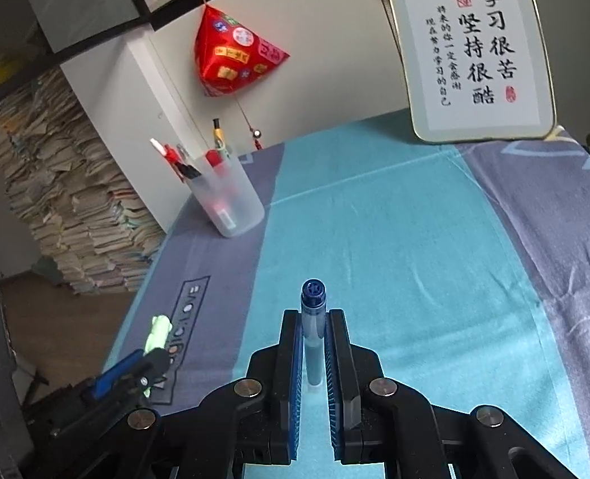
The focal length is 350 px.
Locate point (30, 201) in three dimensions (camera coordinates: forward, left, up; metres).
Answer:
(1.179, 1.143, 0.154)

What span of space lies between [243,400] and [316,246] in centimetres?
29.4

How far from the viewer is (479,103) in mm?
365

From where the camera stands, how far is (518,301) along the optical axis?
22.0 cm

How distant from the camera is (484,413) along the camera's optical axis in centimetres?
6.2

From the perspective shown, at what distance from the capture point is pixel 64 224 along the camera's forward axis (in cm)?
126.3

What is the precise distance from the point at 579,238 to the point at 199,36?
70.3 cm

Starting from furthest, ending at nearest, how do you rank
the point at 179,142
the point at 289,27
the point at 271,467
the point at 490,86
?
the point at 179,142
the point at 289,27
the point at 490,86
the point at 271,467

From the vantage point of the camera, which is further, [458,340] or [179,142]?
[179,142]

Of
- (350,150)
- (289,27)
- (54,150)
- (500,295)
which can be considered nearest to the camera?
(500,295)

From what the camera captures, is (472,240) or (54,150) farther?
(54,150)

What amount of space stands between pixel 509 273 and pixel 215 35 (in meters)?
0.632

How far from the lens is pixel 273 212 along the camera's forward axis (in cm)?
44.3

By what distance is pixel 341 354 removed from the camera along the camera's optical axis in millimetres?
89

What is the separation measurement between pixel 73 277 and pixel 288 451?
181.8 centimetres

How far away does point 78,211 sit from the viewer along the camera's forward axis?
1.176 metres

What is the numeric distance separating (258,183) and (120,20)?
52.1cm

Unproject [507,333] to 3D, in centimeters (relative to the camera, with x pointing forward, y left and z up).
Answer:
(20.7, -14.9, -6.8)

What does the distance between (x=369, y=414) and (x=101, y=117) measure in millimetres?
945

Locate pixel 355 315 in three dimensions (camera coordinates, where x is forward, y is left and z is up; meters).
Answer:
(0.279, -0.049, -0.063)

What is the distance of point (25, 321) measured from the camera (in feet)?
5.577

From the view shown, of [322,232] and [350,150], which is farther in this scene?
[350,150]

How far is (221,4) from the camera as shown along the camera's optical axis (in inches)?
24.14
